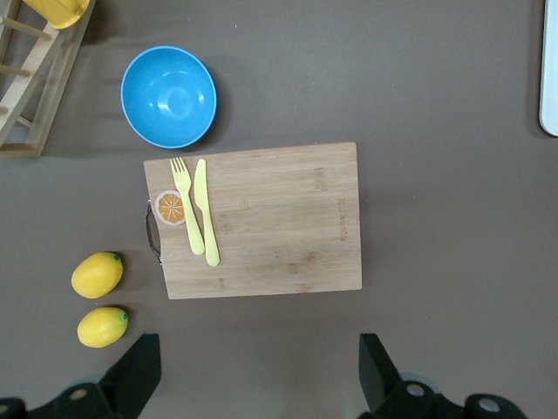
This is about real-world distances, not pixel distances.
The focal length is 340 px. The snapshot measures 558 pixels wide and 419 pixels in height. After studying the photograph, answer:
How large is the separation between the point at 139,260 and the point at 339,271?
0.344m

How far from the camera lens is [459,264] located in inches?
21.53

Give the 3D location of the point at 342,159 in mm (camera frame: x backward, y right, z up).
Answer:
(-507, 90, 81)

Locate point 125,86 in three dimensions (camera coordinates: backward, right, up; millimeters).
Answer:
(-470, -220, 177)

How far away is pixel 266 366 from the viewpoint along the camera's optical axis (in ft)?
2.015

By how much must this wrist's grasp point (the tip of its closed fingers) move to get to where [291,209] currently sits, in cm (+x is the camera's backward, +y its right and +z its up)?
(-36.6, 2.6, 6.7)

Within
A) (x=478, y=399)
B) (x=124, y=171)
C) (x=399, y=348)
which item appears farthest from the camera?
(x=399, y=348)

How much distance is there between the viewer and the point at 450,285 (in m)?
0.556

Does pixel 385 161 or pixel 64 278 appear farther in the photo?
pixel 64 278

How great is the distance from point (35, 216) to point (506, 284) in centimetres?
80.3

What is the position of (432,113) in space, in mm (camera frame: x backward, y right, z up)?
(-499, 224, 147)

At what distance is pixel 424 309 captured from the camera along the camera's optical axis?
56.8 cm

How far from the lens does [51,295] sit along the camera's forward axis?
0.612 m

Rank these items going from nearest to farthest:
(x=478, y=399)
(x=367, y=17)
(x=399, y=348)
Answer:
(x=478, y=399) → (x=367, y=17) → (x=399, y=348)

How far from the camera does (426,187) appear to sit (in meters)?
0.523

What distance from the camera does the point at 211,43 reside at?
49.8cm

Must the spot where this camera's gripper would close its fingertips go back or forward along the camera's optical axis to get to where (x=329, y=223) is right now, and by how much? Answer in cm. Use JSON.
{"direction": "forward", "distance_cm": 36.7}

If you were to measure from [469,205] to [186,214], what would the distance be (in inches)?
17.59

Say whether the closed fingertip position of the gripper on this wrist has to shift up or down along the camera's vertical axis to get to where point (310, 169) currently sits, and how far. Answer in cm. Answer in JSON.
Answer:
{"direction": "up", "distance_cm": 12.8}

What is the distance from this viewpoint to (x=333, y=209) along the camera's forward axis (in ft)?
1.723

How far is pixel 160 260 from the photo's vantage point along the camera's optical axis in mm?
568

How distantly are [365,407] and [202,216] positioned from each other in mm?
457

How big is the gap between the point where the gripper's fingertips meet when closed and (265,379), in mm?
518

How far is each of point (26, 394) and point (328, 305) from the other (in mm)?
625

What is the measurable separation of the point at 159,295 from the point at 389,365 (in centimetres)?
54.8

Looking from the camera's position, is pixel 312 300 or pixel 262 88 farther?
pixel 312 300
